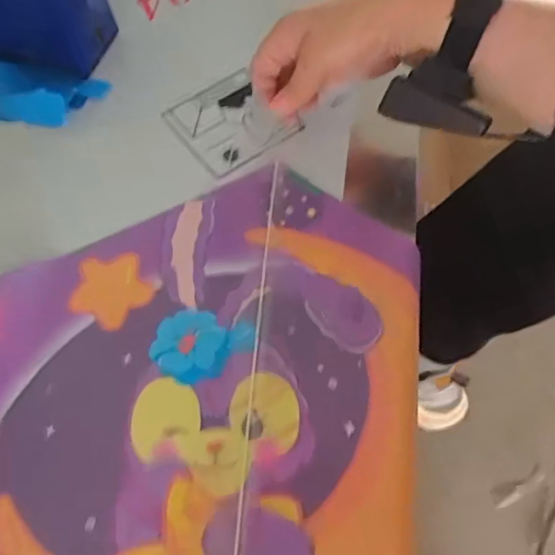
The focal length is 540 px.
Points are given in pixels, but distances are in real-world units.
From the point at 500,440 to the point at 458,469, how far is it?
0.076 m

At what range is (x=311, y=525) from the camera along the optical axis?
1.097ft

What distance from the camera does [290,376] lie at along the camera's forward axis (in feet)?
1.223

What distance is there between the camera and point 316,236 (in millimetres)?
420

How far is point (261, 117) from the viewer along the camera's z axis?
46.3cm

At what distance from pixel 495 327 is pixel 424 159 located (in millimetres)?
219

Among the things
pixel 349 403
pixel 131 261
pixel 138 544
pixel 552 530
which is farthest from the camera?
pixel 552 530

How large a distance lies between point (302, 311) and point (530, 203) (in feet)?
0.874

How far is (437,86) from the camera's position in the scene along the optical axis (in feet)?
1.167

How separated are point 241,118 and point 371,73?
0.384ft

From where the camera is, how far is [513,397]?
837 millimetres

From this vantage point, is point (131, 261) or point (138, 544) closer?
point (138, 544)

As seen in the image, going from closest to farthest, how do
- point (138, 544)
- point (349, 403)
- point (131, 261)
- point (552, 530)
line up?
point (138, 544) < point (349, 403) < point (131, 261) < point (552, 530)

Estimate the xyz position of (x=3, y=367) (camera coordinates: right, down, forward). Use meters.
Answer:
(-0.190, 0.062, 0.364)

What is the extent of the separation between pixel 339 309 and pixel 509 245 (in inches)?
9.56

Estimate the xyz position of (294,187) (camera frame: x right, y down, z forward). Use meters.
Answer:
(0.013, -0.073, 0.434)

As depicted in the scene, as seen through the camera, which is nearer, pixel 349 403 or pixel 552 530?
pixel 349 403

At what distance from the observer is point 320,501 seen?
34.0 centimetres

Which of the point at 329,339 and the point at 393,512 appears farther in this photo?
the point at 329,339

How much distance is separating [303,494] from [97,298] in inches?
7.77

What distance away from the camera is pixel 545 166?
1.636ft

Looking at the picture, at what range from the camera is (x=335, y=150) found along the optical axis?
48.8 cm

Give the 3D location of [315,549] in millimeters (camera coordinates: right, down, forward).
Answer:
(21, 161, 330)
